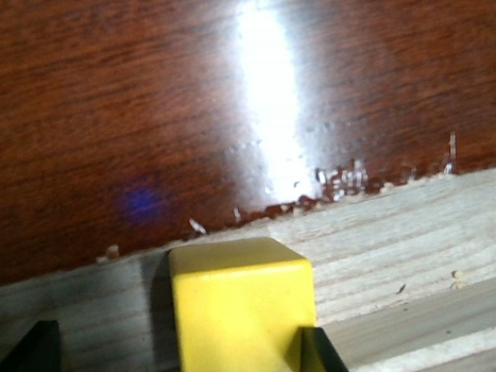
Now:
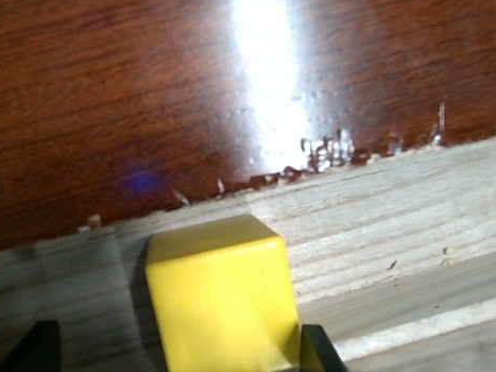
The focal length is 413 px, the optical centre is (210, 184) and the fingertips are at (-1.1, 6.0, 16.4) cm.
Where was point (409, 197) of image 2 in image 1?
[416, 220]
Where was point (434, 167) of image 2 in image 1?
[441, 190]
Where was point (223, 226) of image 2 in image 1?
[247, 246]
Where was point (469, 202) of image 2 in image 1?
[476, 225]
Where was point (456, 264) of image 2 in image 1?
[465, 287]
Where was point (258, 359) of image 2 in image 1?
out of view
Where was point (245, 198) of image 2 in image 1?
[262, 226]
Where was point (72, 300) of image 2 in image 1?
[82, 326]
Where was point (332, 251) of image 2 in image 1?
[341, 275]
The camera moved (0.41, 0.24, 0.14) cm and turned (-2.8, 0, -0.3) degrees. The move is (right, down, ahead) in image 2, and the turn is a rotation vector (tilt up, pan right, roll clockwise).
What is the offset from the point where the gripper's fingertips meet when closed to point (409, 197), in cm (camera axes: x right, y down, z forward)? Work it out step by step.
In image 1: (416, 220)
Lens distortion: small
Without the rotation = (416, 220) rotated by (2.8, 0, 0.3) degrees = (415, 201)
Shift in x = 415 − 409 = 6 px, too small to triangulate
Depth by eye ≈ 20.0 cm
Right of the camera = (x − centre x) × depth ÷ focal length = (409 − 210) × 20.0 ÷ 413 = 9.6 cm
Down from the camera = (y − centre y) × depth ÷ focal length = (197 − 184) × 20.0 ÷ 413 = 0.6 cm
Offset = (right, down, depth) − fingertips = (9.6, 0.6, 20.0) − (-1.1, 6.0, 16.4) = (10.7, -5.4, 3.6) cm
Between the fingers? no
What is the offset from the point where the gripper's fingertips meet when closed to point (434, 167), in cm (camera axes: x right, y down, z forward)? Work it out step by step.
In image 1: (441, 190)
Lens distortion: small
Without the rotation = (441, 190) rotated by (2.8, 0, 0.3) degrees = (441, 171)
Shift in x = 441 − 434 = 7 px, too small to triangulate
Depth by eye ≈ 20.0 cm
Right of the camera ≈ 11.0 cm
Down from the camera ≈ -0.8 cm
Offset = (right, down, depth) − fingertips = (11.0, -0.8, 20.0) − (-1.1, 6.0, 16.4) = (12.1, -6.8, 3.6) cm
Between the fingers? no
